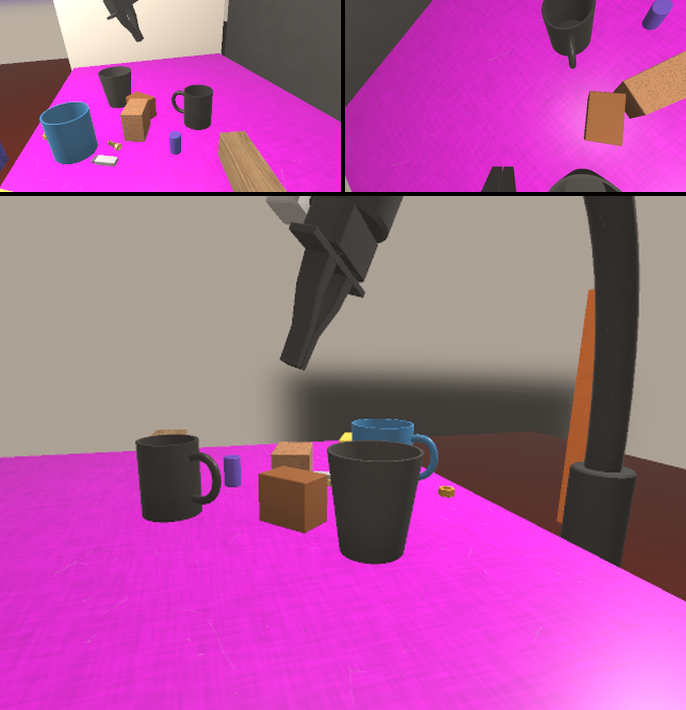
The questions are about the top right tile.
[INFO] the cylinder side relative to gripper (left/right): Right.
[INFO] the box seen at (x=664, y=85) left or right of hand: Right.
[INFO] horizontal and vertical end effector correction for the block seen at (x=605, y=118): Right: 12.0 centimetres / up: 2.6 centimetres.
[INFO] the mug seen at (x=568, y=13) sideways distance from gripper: Right: 9.4 centimetres.
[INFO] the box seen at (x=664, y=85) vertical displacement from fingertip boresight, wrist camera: Up: 6.7 centimetres.
